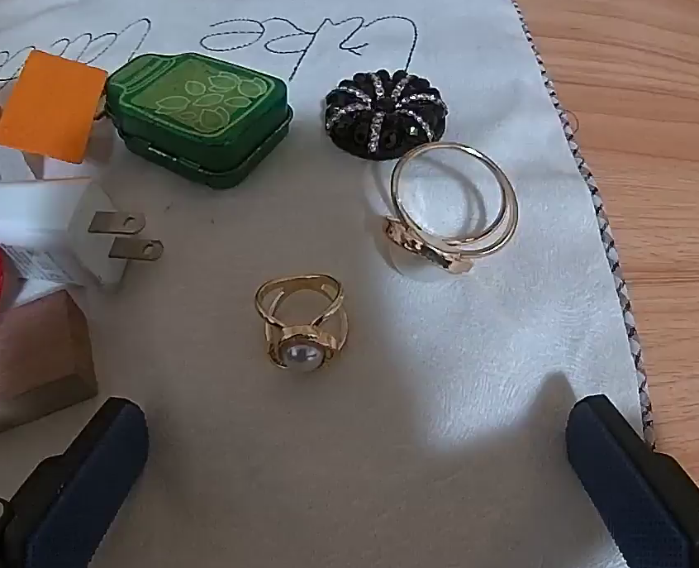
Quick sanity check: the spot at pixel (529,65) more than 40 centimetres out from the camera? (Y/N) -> N
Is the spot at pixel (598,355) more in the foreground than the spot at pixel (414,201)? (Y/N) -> Y
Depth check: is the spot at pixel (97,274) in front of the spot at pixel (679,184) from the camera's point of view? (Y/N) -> Y
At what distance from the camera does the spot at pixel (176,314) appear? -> Close to 13.1 centimetres.
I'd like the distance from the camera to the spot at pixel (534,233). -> The spot at pixel (534,233) sits about 14.2 centimetres away.
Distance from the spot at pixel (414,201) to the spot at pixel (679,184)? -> Roughly 10.5 centimetres in a straight line.
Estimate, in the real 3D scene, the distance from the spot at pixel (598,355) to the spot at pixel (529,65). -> approx 13.0 centimetres
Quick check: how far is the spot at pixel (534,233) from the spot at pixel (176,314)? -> That's roughly 10.3 centimetres.
